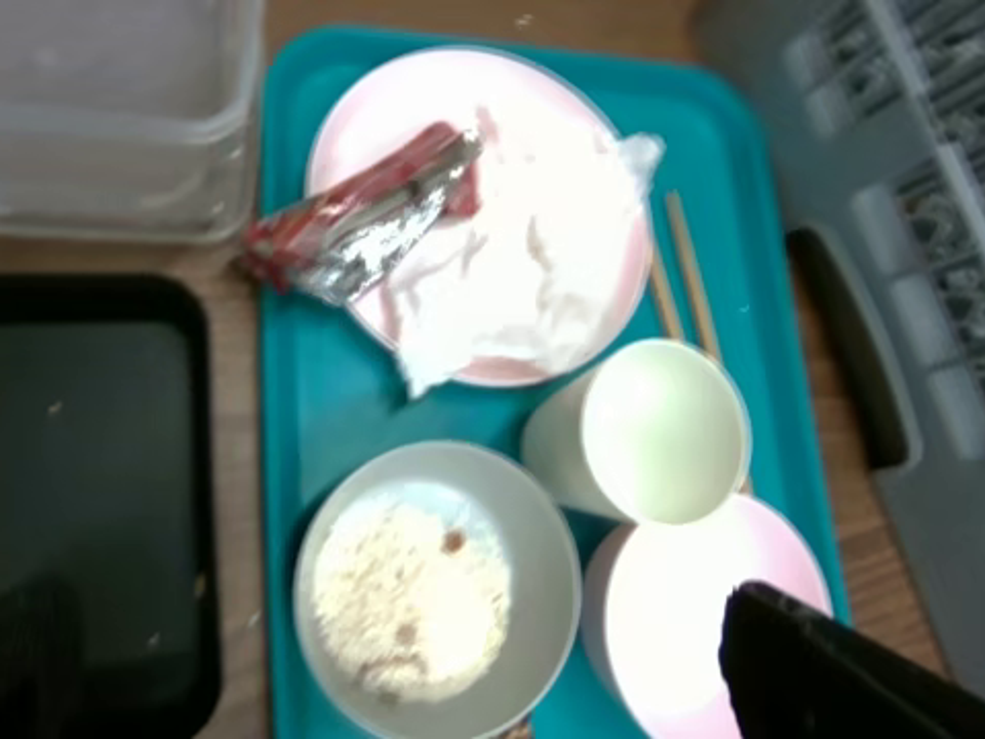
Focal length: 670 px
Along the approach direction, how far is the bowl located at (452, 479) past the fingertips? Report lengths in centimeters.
18.7 centimeters
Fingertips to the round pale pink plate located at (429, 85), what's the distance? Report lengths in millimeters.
322 millimeters
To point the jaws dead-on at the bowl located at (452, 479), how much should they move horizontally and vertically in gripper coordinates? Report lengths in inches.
right 0.9 inches, down 4.3 inches
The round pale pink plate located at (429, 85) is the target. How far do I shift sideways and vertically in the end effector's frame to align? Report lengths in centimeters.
right 1.3 centimeters, up 5.3 centimeters
